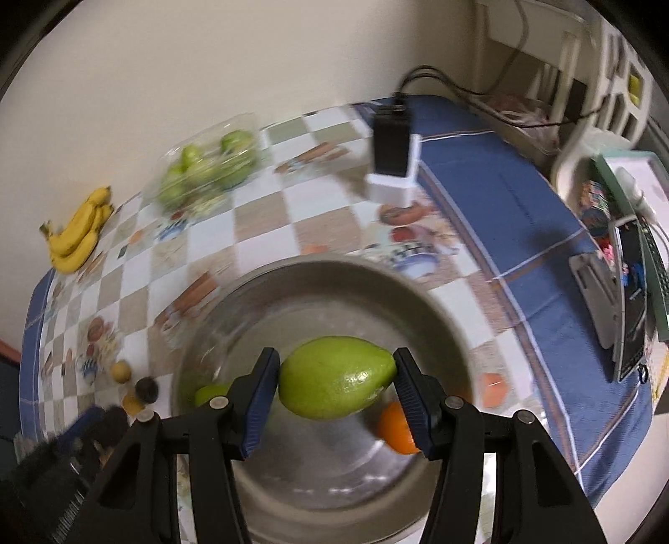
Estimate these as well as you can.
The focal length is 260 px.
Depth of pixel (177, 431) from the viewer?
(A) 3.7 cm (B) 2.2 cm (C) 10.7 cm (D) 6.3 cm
(D)
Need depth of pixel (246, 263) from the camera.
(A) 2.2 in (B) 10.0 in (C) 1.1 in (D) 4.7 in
(B)
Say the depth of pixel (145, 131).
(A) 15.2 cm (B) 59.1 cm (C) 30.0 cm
(C)
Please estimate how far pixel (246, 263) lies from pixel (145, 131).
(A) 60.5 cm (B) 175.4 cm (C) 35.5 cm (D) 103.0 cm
(C)
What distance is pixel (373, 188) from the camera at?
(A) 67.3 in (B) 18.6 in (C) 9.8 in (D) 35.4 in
(C)
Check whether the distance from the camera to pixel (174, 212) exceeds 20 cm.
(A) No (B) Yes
(B)
